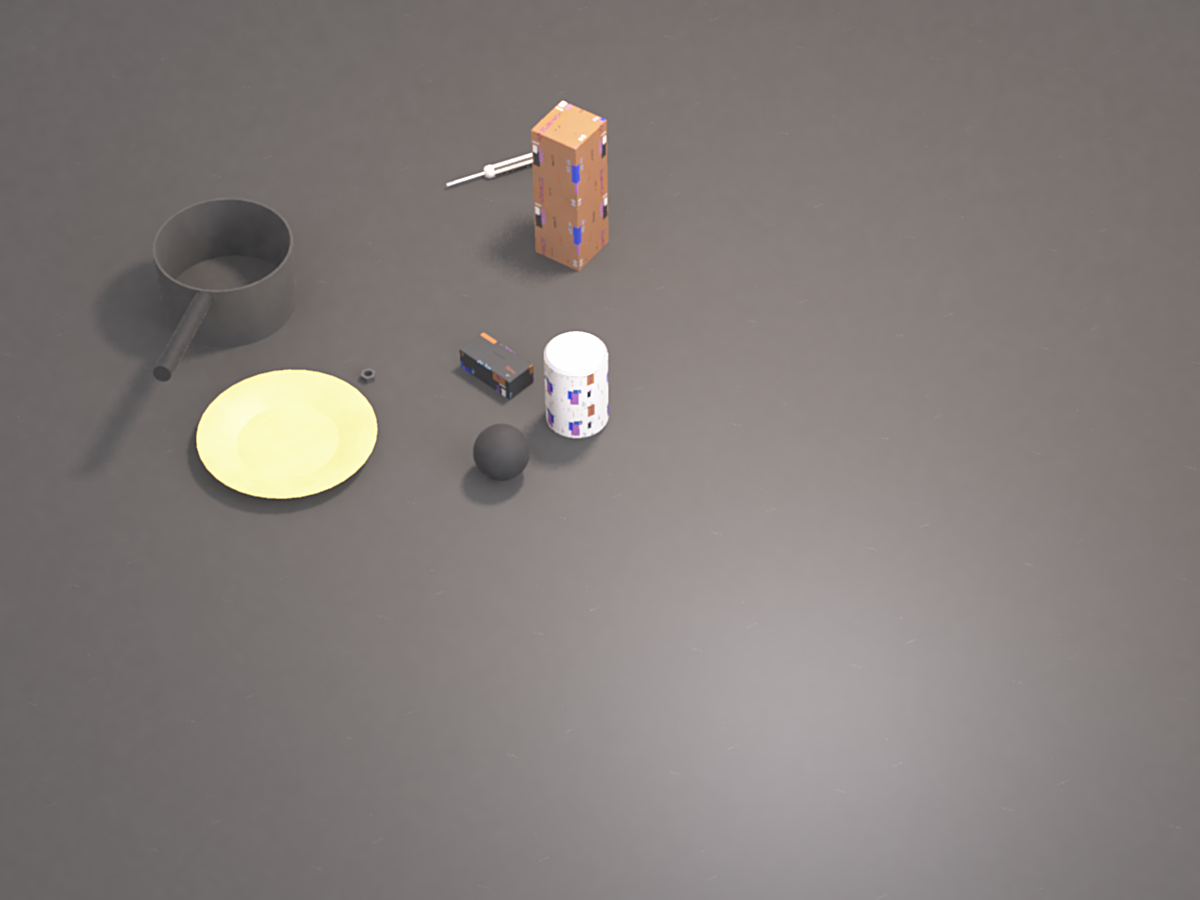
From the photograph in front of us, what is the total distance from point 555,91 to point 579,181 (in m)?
0.375

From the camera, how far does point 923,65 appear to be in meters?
4.514

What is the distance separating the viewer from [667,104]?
4466 millimetres

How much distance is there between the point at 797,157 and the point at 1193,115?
1.712 ft

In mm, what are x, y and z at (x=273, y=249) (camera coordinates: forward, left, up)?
(4235, 405, 249)

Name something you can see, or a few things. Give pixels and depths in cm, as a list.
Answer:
- ball (501, 452): 394.5 cm
- screwdriver (501, 167): 436.0 cm

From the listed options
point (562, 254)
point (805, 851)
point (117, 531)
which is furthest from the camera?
point (562, 254)

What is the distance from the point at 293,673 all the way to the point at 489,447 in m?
0.365

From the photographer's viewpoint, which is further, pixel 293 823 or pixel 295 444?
pixel 295 444

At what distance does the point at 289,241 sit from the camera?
13.696 ft

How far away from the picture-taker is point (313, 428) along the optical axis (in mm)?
4052

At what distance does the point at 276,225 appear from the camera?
4.199 metres

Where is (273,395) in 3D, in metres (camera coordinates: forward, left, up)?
(4.084, 0.390, 0.065)

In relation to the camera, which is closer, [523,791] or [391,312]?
[523,791]

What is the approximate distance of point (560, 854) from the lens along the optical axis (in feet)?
11.836

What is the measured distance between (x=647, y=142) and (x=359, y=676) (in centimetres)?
96.0

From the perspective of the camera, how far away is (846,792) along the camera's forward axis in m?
3.660

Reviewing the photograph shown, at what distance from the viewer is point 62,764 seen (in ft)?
12.151
